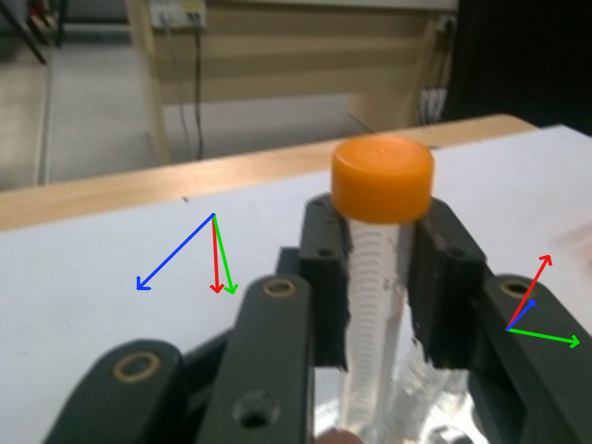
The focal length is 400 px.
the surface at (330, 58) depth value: 1.65 metres
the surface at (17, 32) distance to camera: 3.14 metres
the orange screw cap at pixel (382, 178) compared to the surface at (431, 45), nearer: The orange screw cap at pixel (382, 178)
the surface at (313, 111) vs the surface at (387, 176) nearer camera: The surface at (387, 176)
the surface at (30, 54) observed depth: 3.17 metres
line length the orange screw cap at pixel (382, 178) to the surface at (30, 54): 3.88 metres
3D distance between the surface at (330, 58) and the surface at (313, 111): 0.75 metres
